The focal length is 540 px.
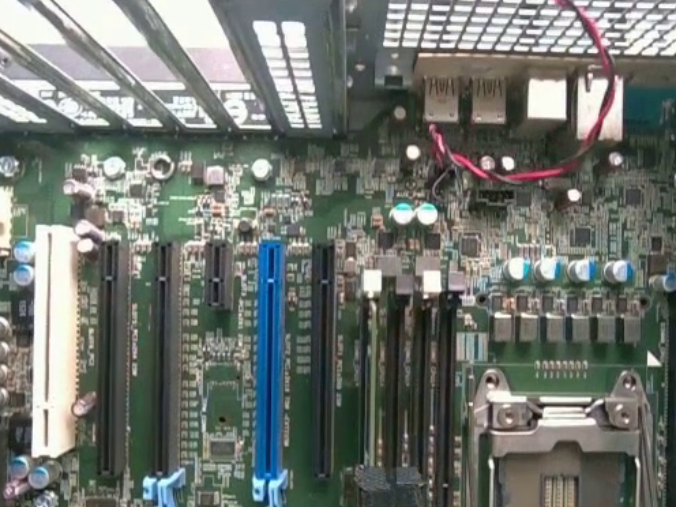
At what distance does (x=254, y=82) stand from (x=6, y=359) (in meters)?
0.152

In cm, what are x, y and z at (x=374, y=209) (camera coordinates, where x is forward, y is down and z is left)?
(21.7, -1.8, -1.5)

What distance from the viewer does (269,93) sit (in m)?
0.170

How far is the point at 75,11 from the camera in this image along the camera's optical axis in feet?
0.413

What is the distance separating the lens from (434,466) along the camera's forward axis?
0.208m

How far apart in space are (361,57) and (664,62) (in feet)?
0.344

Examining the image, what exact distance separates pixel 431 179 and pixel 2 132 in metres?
0.173

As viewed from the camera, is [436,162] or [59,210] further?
[59,210]

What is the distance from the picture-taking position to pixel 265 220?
218 mm

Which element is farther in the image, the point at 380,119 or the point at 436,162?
the point at 380,119

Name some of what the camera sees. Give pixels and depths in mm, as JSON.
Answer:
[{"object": "processor socket", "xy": [555, 473], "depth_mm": 206}]

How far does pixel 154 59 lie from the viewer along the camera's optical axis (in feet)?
0.529

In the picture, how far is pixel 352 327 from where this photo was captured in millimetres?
214

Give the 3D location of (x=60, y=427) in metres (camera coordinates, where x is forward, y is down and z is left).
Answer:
(0.203, 0.066, 0.105)

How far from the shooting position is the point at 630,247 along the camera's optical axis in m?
0.214

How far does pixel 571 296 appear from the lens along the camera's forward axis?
21.3 cm

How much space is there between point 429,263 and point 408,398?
5.5 cm
